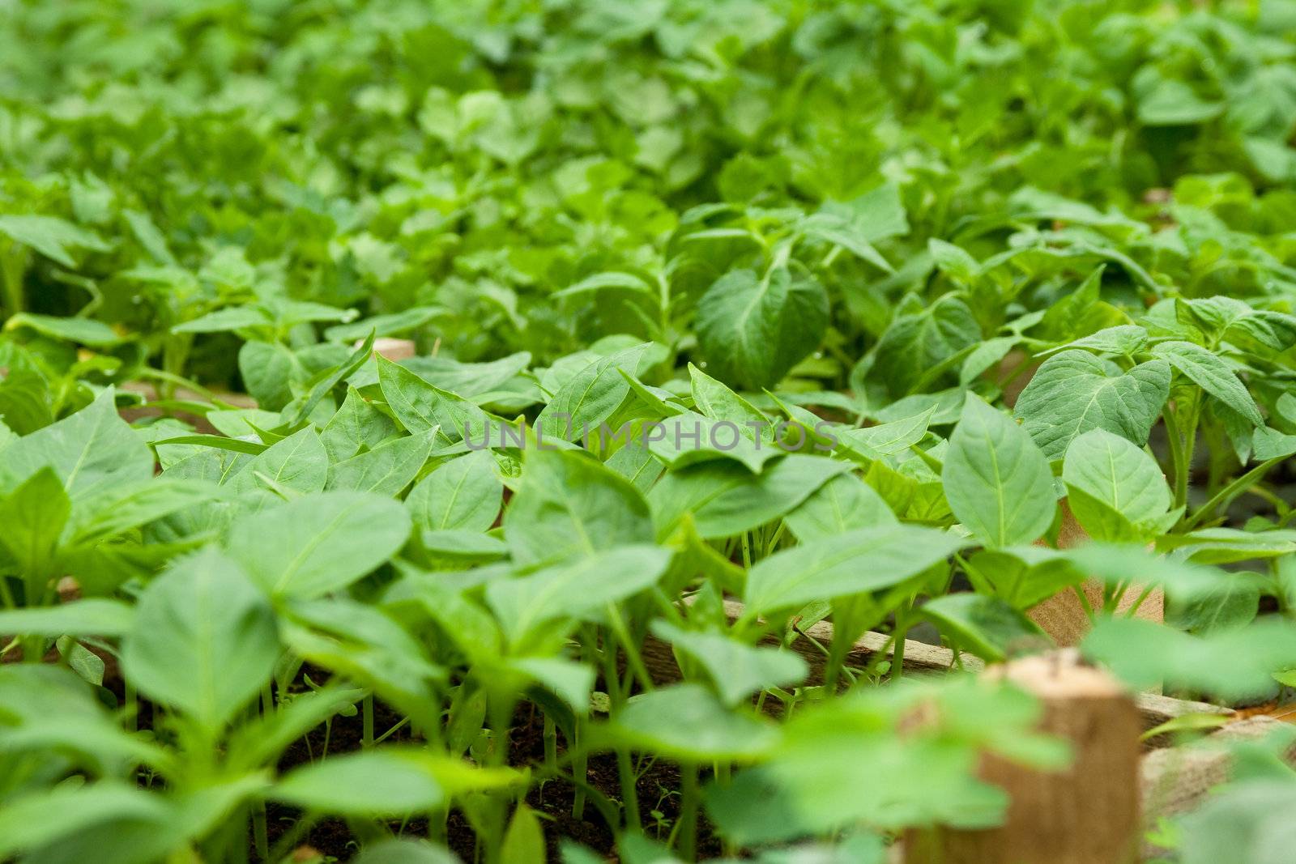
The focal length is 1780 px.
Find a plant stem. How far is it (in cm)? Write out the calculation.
Position in the image: (1176, 457)
Opposite edges: (1168, 407), (1183, 505)
Span in pixels = sqrt((1183 - 1168)**2 + (505 - 407)**2) = 99 px
Actual span ~ 4.4 cm
Distance from the camera = focal length * actual span / span in pixels = 1780 * 4.4 / 99 = 79.1 cm
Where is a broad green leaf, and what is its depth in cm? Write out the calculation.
Position in the image: (846, 566)
Opposite edges: (744, 595), (959, 538)
Span in pixels = sqrt((959 - 744)**2 + (595 - 538)**2) = 222 px
Actual span ~ 7.2 cm
Distance from the camera = focal length * actual span / span in pixels = 1780 * 7.2 / 222 = 57.7 cm
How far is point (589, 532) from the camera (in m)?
0.595
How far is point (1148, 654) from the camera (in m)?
0.500
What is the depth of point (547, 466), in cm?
60.1
